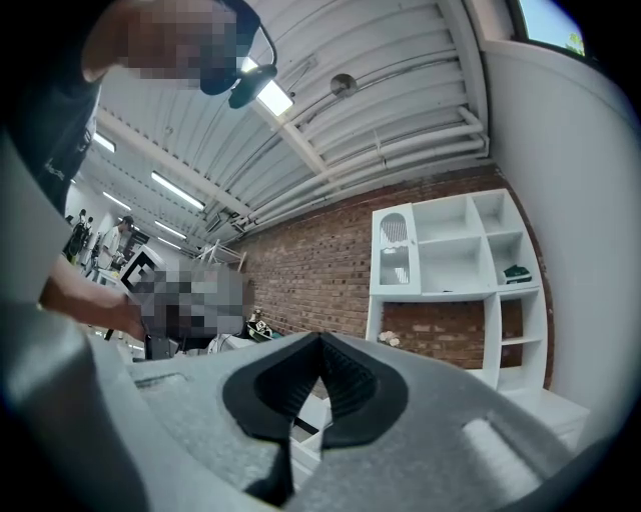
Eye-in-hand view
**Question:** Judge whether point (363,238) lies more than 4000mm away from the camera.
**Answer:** No

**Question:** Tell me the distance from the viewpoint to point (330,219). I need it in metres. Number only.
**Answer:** 2.029

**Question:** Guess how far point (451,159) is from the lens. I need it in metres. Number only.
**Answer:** 1.123

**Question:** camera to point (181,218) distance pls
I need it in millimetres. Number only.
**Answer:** 3979

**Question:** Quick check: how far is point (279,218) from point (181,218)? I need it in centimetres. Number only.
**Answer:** 412.4

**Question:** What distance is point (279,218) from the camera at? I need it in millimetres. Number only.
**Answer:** 2764

